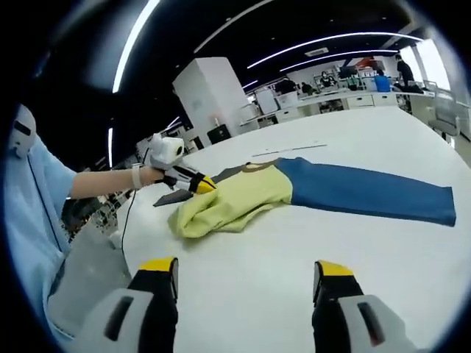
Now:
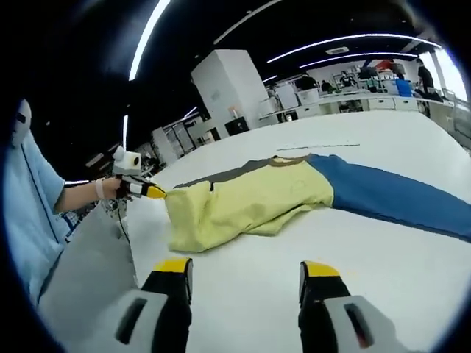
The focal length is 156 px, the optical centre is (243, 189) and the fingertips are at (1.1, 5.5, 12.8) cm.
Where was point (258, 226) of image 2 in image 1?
[226, 224]
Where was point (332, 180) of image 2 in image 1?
[293, 180]
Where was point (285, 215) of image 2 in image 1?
[249, 214]
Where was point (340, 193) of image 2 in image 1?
[299, 191]
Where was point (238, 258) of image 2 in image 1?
[210, 252]
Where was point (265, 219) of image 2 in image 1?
[232, 218]
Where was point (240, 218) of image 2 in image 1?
[212, 218]
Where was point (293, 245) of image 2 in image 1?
[259, 241]
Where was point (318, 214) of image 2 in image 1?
[278, 211]
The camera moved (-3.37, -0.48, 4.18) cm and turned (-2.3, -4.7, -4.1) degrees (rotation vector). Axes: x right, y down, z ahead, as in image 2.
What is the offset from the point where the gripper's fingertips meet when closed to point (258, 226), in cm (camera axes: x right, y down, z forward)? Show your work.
Match in image 1: (226, 224)
Lens distortion: too large to triangulate
Depth ~ 23.3 cm
Right of the camera ~ 2.3 cm
Down from the camera ~ 5.8 cm
From the fingertips = (right, down, depth) - fingertips = (2.3, 5.8, 23.3) - (1.1, 5.5, 12.8) = (1.2, 0.3, 10.5) cm
Would closing now pinch that exact spot? no
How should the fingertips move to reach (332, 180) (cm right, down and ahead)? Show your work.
Match in image 1: (293, 180)
Lens distortion: too large to triangulate
Depth ~ 25.6 cm
Right of the camera ~ 16.4 cm
Down from the camera ~ -1.6 cm
From the fingertips = (right, down, depth) - fingertips = (16.4, -1.6, 25.6) - (1.1, 5.5, 12.8) = (15.3, -7.1, 12.8) cm
Would closing now pinch that exact spot? no
